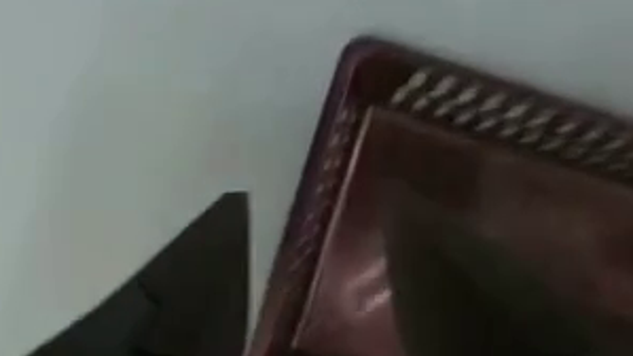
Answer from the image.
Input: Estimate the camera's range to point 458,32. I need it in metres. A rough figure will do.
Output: 0.22
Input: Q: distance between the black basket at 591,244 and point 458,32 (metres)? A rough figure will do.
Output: 0.08
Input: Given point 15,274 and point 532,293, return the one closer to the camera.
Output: point 532,293
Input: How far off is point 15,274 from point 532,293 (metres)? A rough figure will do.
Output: 0.19
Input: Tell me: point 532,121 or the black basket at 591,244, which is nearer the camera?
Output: point 532,121
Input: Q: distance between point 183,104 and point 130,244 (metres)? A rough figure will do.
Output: 0.05
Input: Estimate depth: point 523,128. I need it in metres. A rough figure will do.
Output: 0.21
